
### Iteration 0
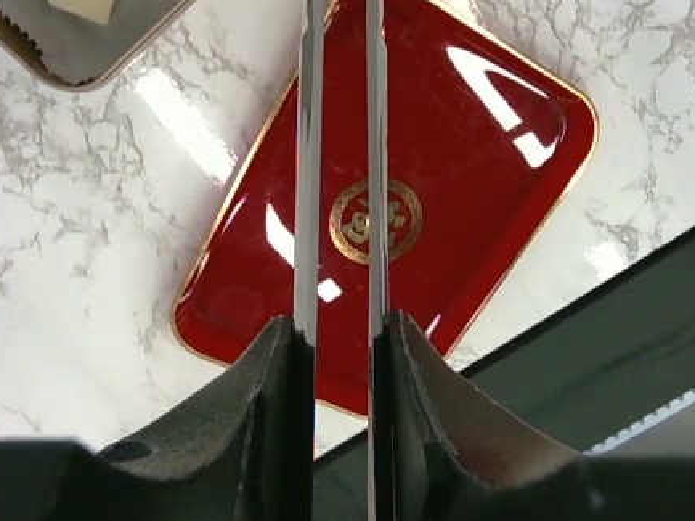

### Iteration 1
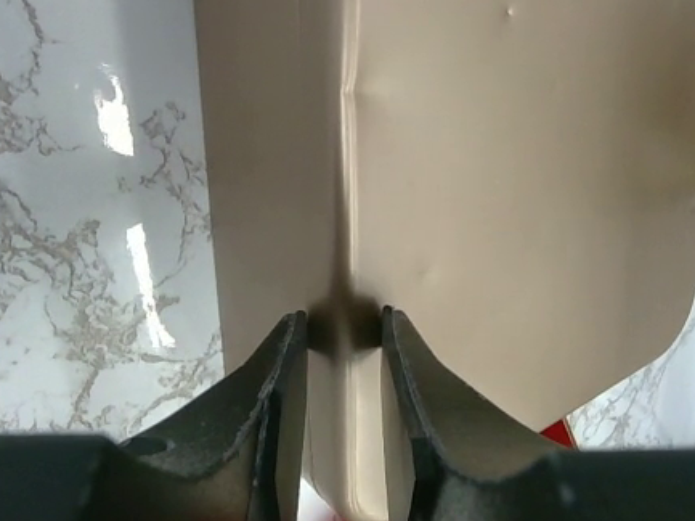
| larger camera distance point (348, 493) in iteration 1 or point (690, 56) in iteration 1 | point (690, 56) in iteration 1 |
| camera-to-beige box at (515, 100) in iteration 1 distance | 6 inches |
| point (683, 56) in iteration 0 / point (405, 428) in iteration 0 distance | 13 inches |
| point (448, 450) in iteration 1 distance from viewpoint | 3 inches |
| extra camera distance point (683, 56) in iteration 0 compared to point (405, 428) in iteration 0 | 10 inches |
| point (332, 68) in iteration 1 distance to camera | 5 inches |
